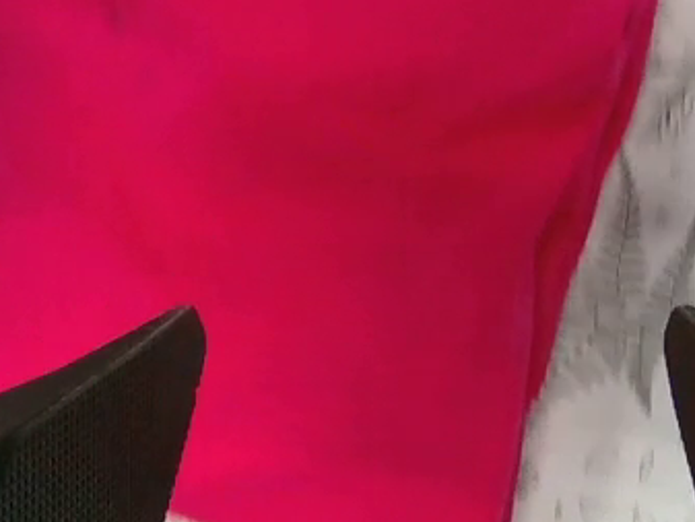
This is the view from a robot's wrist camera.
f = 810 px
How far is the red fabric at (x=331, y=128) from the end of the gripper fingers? Approximately 10 centimetres.
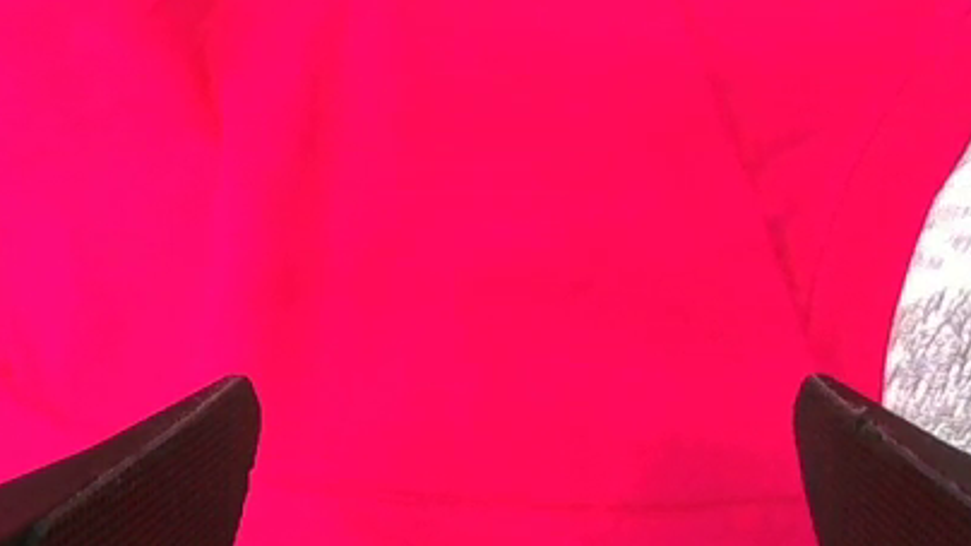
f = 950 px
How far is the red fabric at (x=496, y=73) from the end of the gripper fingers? Approximately 10 centimetres.
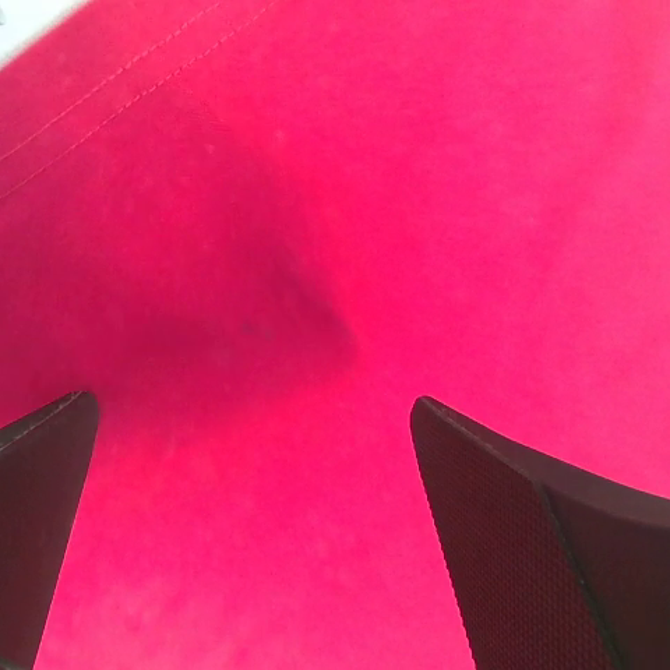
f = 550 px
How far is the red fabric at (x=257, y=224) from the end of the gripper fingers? Approximately 5 centimetres.
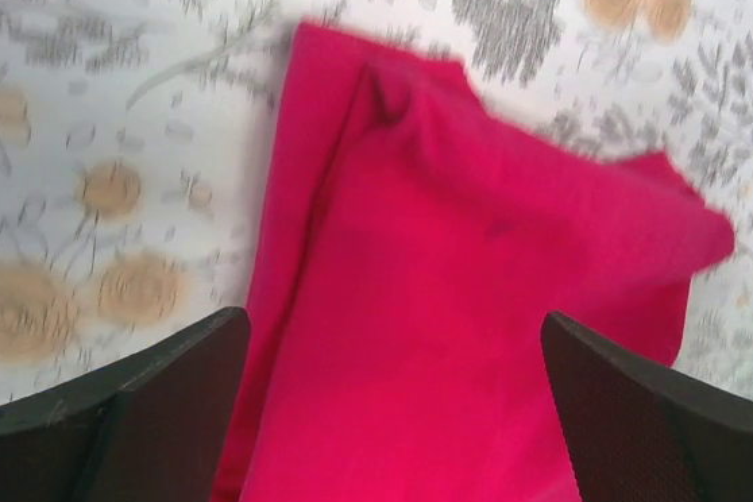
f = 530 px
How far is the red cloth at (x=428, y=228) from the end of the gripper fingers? Approximately 7 centimetres.
